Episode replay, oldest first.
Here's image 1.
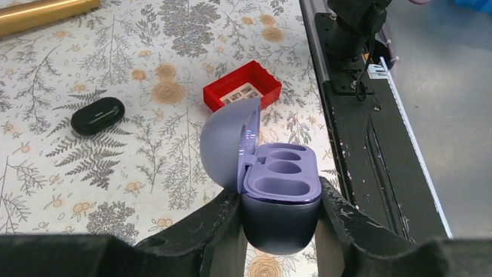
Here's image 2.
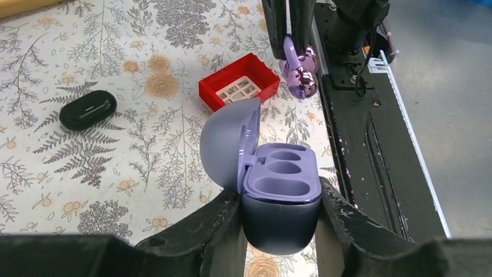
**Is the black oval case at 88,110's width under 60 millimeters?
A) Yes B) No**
A) Yes

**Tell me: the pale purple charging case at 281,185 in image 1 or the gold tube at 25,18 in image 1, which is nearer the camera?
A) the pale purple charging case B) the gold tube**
A) the pale purple charging case

